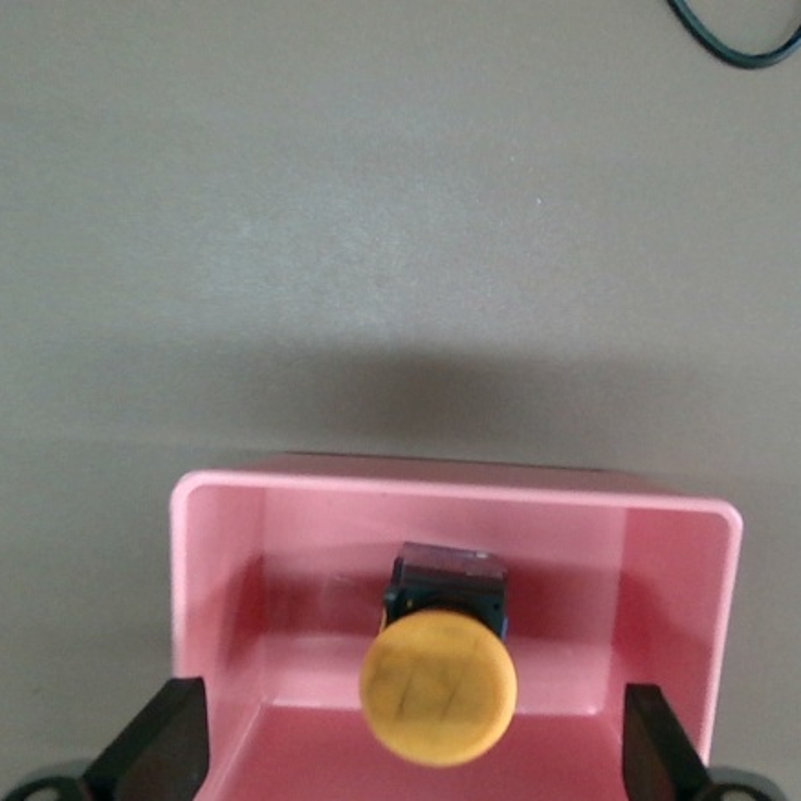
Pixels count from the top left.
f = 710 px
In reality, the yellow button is 37 mm wide.
